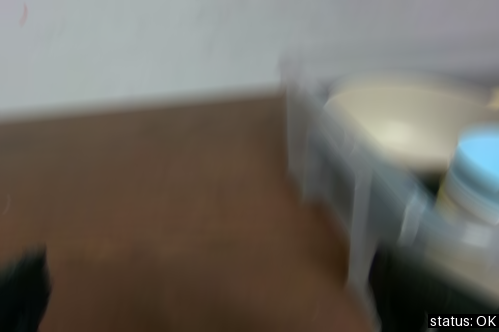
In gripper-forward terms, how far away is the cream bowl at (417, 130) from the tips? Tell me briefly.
27.3 cm from the fingertips.
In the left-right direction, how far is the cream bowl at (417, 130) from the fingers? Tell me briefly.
From here, 24.1 cm right.
